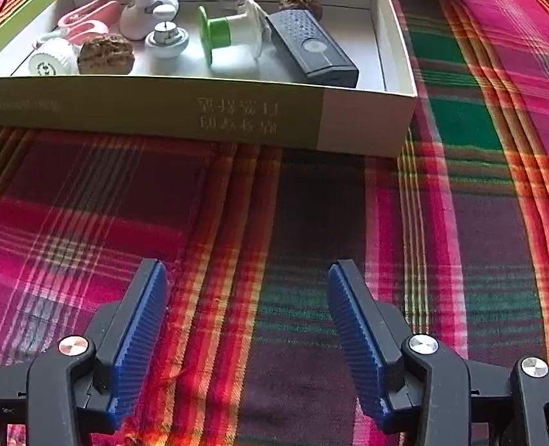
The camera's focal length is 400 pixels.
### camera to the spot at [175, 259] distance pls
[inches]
Maybe 5.6in.

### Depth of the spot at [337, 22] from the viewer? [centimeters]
It's roughly 23.1cm from the lens.

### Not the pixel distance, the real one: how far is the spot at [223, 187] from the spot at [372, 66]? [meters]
It's about 0.113m.

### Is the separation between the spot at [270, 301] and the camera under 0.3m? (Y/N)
Y

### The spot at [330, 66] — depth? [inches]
Roughly 6.6in from the viewpoint.

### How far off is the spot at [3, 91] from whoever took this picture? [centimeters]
It's about 15.5cm away.

